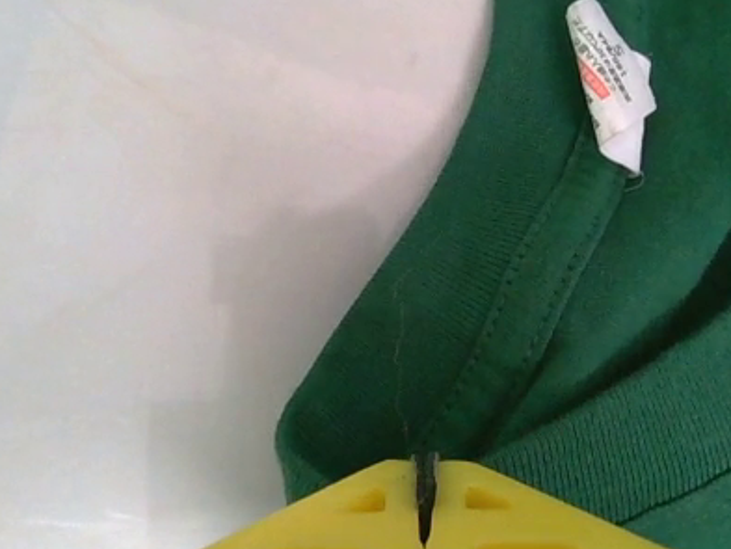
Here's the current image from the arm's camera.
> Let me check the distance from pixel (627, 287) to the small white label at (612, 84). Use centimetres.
3.7 cm
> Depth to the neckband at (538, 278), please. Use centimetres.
12.7 cm
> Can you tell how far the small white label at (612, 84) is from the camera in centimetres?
12.8 cm
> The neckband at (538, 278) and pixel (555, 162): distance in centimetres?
2.2 cm
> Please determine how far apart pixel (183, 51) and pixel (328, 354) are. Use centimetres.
6.1 cm
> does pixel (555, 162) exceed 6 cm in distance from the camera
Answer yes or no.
Yes
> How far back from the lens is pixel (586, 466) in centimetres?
11.8 cm
